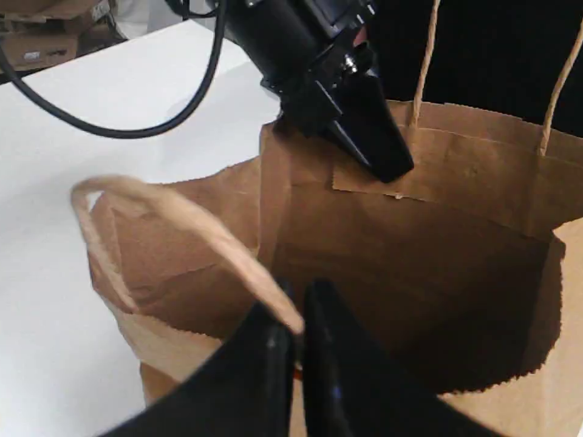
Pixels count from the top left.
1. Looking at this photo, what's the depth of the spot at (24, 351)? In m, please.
0.498 m
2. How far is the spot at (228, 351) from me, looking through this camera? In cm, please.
8.5 cm
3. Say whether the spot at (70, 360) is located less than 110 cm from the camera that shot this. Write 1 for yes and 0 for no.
1
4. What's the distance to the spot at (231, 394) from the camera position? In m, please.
0.071 m
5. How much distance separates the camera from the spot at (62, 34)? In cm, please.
167.9 cm
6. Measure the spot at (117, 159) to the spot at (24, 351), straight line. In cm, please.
26.8 cm
